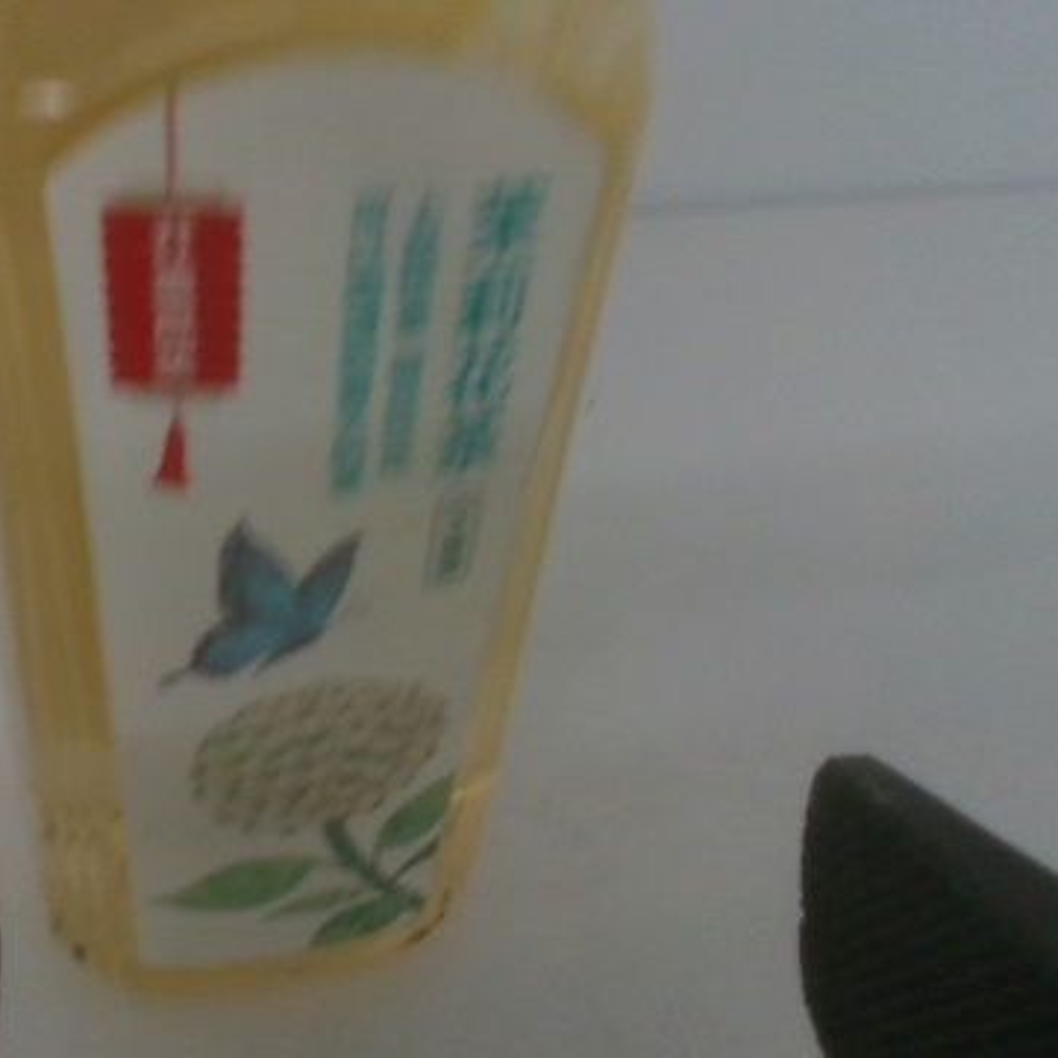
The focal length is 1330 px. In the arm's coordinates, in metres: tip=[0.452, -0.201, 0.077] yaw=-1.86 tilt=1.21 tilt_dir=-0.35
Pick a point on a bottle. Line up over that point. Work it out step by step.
Bottle: at (280, 195)
Spot straight below the gripper: below the image
Offset right in the image ≈ -0.016 m
Offset up in the image ≈ 0.037 m
Image right, in the arm's axes = (cos(yaw), sin(yaw)) = (cos(-1.86), sin(-1.86)) = (-0.285, -0.958)
Image up, in the arm's axes = (-sin(yaw), cos(yaw)) = (0.958, -0.285)
Move = offset right * image right + offset up * image up = -0.016 * (-0.285, -0.958) + 0.037 * (0.958, -0.285) = (0.040, 0.005) m
Target = tip + move = (0.452, -0.201) + (0.040, 0.005) = (0.492, -0.196) m
Length of the move = sqrt(0.040^2 + 0.005^2) = 0.040 m
Lined up to begin with (within 0.02 m)? 0.040 >= 0.02, so no
